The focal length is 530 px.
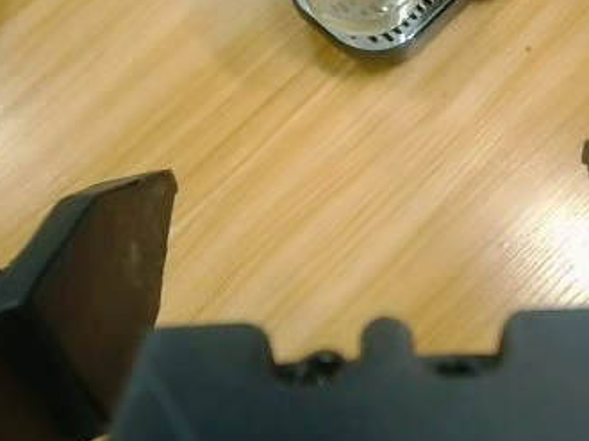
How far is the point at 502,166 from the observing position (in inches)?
10.77

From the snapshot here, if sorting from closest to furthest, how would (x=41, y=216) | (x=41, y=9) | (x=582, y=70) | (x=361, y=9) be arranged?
(x=361, y=9) < (x=582, y=70) < (x=41, y=216) < (x=41, y=9)

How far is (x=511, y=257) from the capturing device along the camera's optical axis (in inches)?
10.33

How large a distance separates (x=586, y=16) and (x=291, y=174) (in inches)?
7.61

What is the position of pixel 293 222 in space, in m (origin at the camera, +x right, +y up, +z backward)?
(0.000, -0.001, -0.285)

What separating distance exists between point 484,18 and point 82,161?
0.241 m

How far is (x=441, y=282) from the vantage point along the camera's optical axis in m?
0.265

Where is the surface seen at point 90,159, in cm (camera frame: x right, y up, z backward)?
(-11.1, 3.4, -31.1)

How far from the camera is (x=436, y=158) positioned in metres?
0.281

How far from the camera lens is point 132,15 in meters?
0.327

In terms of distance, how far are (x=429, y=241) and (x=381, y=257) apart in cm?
2.7

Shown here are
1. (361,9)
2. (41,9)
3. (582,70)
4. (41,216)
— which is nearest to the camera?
(361,9)

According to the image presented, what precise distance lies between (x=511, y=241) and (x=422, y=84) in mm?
101

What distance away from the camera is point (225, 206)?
0.293 metres

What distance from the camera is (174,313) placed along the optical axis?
28.5 centimetres

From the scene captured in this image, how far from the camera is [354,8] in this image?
0.838ft

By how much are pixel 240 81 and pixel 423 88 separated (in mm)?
105

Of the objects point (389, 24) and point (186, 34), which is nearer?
point (389, 24)

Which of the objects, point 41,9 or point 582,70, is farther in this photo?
point 41,9

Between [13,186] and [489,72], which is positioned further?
[13,186]

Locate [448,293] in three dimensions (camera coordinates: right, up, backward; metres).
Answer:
(0.079, -0.038, -0.264)

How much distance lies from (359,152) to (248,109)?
0.067 m

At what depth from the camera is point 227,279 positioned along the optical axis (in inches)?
11.18
